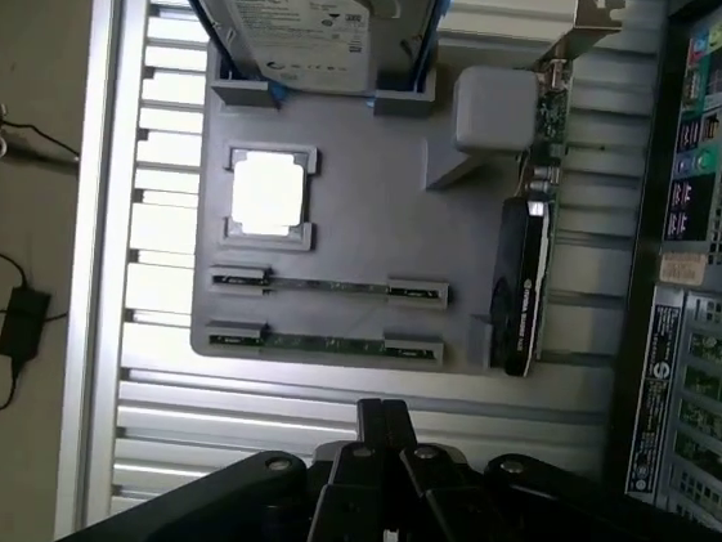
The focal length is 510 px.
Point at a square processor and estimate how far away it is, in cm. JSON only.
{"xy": [269, 193], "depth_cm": 30.9}
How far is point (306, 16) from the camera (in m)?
0.216
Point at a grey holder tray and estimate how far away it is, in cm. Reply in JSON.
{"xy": [357, 214], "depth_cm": 32.1}
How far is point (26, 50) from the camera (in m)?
1.214
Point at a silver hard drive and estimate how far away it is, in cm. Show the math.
Location: (319, 22)
Edges: (211, 25), (434, 25)
Apparent size = 434 - 211 = 223 px
Actual size: about 10.2 cm
Depth = focal length * actual size / apparent size = 510 * 10.2 / 223 = 23.3 cm
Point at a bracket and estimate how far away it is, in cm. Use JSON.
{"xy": [559, 46], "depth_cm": 22.3}
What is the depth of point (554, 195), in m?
0.246
